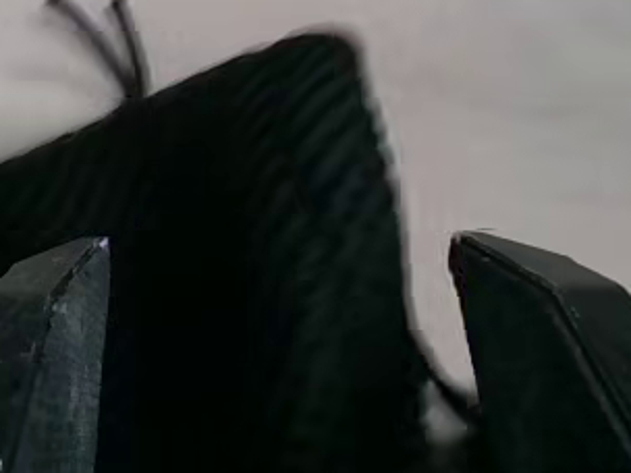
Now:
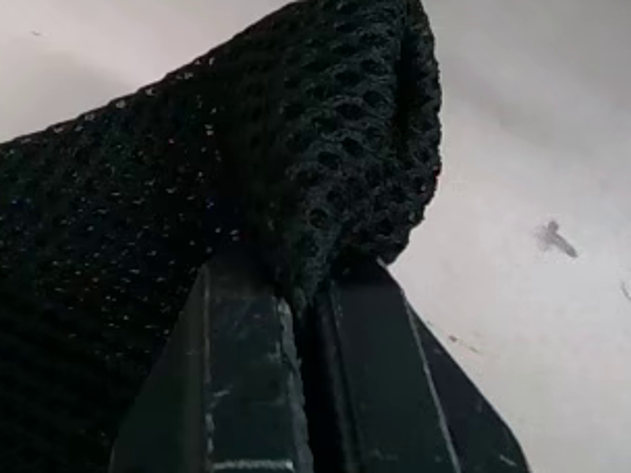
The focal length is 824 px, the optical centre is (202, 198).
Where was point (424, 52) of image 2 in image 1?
on the gripper
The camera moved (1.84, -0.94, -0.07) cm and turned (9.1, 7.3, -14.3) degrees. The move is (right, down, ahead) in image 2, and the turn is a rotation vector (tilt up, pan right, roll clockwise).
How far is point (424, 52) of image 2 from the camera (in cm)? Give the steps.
Match in image 1: it moves with the camera, so can't triangulate
Depth by eye ~ 9.6 cm
